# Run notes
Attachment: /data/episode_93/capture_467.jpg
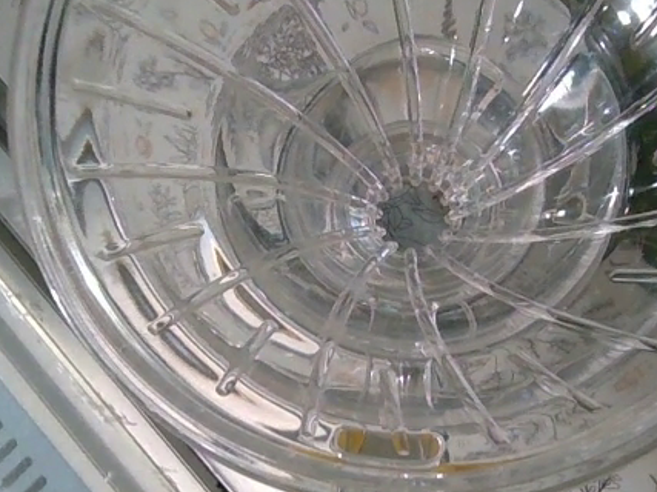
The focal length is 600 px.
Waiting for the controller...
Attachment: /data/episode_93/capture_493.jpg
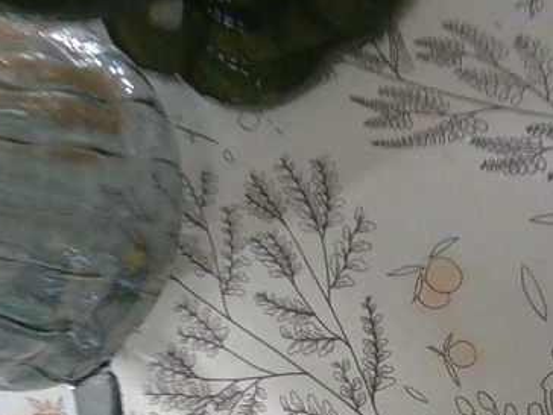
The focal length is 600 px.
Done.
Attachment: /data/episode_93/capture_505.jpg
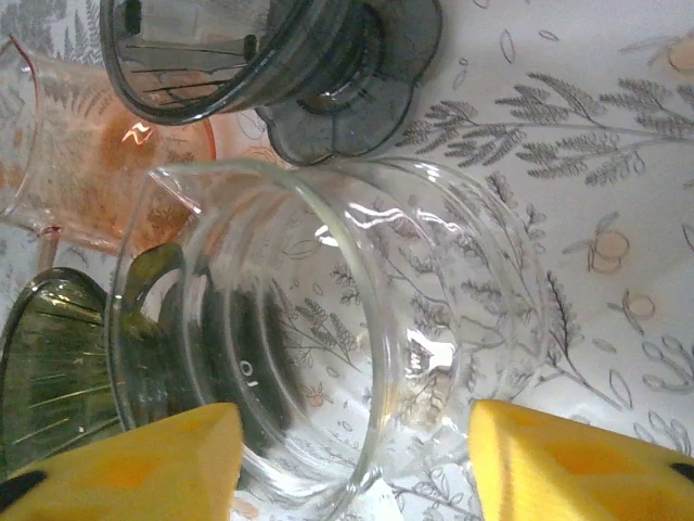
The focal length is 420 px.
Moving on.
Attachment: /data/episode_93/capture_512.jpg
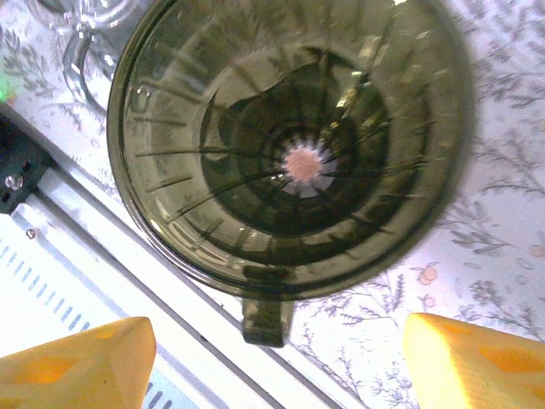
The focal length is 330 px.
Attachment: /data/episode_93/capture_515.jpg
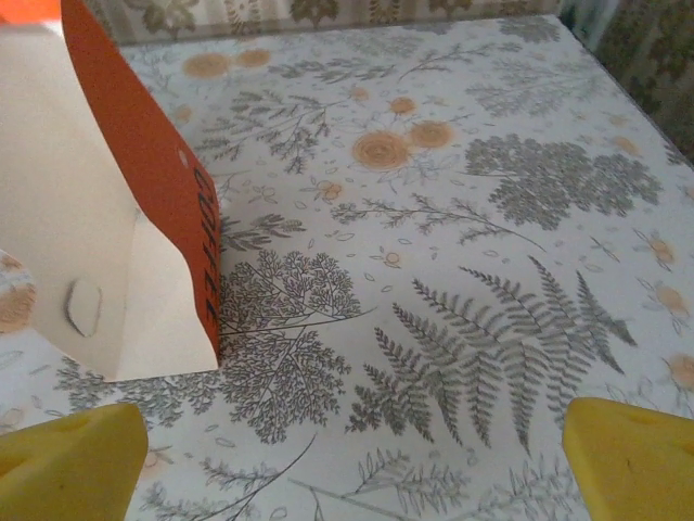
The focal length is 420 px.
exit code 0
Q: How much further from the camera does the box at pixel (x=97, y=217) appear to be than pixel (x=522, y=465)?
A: 4.0 cm
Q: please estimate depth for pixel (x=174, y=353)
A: 21.5 cm
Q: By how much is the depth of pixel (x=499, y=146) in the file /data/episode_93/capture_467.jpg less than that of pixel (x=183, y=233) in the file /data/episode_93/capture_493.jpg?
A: 3.8 cm
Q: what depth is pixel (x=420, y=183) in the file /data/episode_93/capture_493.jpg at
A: 15.8 cm
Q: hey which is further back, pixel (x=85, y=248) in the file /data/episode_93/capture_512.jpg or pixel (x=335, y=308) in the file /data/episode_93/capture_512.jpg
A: Pixel (x=85, y=248) in the file /data/episode_93/capture_512.jpg
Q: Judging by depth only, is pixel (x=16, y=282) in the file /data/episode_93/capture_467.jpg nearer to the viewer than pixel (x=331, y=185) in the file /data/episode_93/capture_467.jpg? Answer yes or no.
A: No
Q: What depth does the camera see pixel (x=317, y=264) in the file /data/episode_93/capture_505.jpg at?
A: 19.3 cm
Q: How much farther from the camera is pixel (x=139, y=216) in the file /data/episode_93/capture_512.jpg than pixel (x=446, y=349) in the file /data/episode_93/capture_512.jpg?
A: 2.5 cm
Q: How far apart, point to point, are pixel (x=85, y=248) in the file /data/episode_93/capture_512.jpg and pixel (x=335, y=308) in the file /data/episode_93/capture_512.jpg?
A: 22.3 cm
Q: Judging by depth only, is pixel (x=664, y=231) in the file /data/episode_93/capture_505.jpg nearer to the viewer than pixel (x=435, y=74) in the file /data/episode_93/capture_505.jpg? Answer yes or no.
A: Yes
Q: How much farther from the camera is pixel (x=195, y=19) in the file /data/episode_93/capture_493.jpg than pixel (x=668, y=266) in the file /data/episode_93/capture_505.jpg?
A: 4.9 cm
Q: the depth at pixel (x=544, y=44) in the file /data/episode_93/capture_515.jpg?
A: 38.9 cm
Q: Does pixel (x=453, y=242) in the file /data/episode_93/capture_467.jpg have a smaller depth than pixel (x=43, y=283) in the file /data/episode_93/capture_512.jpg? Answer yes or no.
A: Yes
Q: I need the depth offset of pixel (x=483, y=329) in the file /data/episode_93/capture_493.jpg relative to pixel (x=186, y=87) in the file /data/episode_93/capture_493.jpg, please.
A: -3.1 cm
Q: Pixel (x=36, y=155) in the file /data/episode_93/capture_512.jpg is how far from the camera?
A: 29.8 cm
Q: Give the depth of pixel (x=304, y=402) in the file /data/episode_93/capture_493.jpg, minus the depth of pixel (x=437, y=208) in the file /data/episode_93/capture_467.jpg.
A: 2.2 cm
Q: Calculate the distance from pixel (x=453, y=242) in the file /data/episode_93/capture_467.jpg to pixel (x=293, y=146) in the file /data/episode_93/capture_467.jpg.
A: 4.4 cm
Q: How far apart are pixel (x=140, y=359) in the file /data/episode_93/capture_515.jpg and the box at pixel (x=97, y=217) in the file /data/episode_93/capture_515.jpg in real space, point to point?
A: 8.1 cm
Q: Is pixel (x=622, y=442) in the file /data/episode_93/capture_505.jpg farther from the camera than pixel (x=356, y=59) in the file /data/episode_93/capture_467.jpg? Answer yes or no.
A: No
